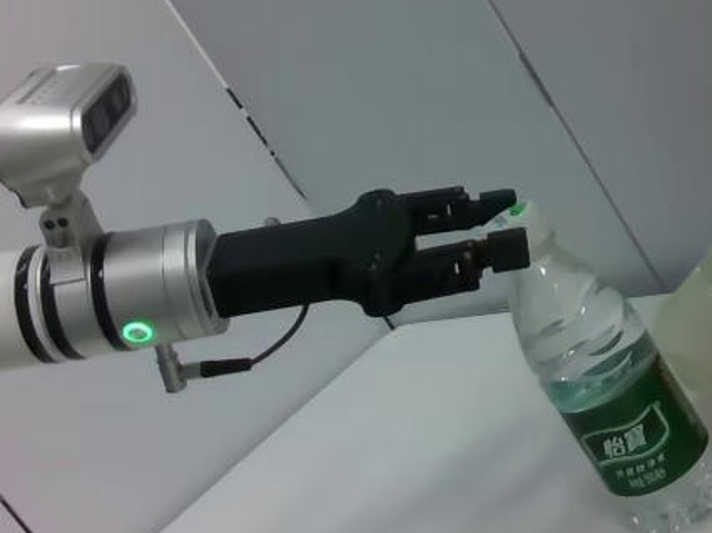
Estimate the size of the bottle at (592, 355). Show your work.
Physical span: about 18.3 cm
Opposite edges: (506, 212), (693, 523)
Span in pixels = sqrt((693 - 506)^2 + (523 - 212)^2) = 363 px
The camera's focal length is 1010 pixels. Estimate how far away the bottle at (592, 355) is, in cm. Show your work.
Distance = focal length * physical span / span in pixels = 1010 * 18.3 / 363 = 50.9 cm
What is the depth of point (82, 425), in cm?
93.9
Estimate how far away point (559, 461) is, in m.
0.642
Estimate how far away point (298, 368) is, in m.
1.068
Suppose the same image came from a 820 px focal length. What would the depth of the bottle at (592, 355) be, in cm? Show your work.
Distance = focal length * physical span / span in pixels = 820 * 18.3 / 363 = 41.3 cm
